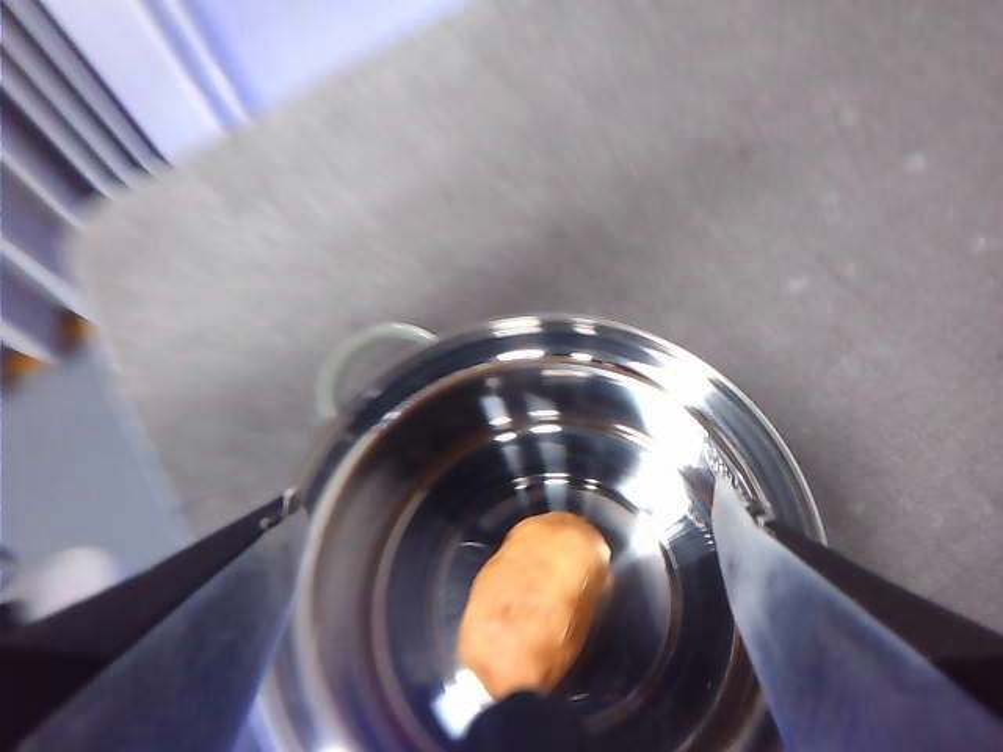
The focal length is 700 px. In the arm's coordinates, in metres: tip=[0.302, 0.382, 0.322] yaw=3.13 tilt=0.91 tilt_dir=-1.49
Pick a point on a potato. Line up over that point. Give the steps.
Potato: pixel (533, 603)
Going straight down, the gripper lands at: (562, 674)
Offset right in the image ≈ -0.011 m
Offset up in the image ≈ 0.026 m
Image right, in the arm's axes = (cos(yaw), sin(yaw)) = (cos(3.13), sin(3.13)) = (-1.000, 0.012)
Image up, in the arm's axes = (-sin(yaw), cos(yaw)) = (-0.012, -1.000)
Move = offset right * image right + offset up * image up = -0.011 * (-1.000, 0.012) + 0.026 * (-0.012, -1.000) = (0.011, -0.026) m
Target = tip + move = (0.302, 0.382) + (0.011, -0.026) = (0.313, 0.356) m
Distance to move = sqrt(0.011^2 + (-0.026)^2) = 0.028 m
Lined up before moving (within 0.02 m)? 0.028 >= 0.02, so no
